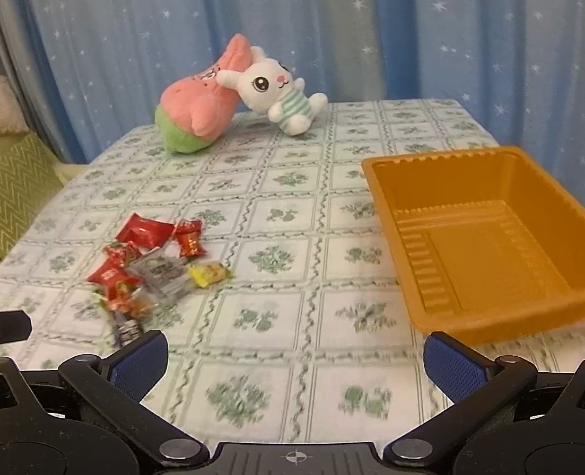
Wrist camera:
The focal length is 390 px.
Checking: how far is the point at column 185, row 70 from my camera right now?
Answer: 1.051 m
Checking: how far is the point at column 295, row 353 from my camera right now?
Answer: 0.328 m
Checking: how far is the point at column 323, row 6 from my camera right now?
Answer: 0.825 m
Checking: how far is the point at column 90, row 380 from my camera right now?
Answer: 0.075 m
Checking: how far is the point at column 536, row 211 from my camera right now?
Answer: 0.397 m
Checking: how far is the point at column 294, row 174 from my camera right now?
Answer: 0.588 m
